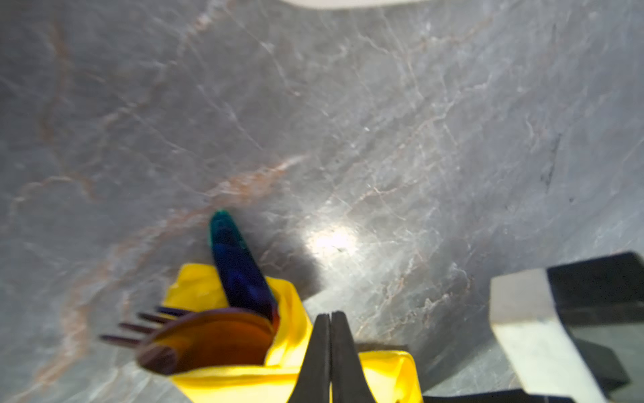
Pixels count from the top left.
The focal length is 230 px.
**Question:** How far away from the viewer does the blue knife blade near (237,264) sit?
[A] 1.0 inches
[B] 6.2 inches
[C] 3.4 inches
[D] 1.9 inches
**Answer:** [C] 3.4 inches

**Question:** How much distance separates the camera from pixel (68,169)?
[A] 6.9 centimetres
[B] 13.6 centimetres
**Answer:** [A] 6.9 centimetres

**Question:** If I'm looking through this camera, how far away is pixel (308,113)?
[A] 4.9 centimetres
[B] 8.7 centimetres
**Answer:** [B] 8.7 centimetres

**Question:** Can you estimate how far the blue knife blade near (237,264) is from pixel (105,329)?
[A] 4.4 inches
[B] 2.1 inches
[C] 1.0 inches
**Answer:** [B] 2.1 inches

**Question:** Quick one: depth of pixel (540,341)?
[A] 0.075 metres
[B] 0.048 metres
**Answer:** [A] 0.075 metres

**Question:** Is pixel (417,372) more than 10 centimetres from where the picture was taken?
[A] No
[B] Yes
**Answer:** [B] Yes

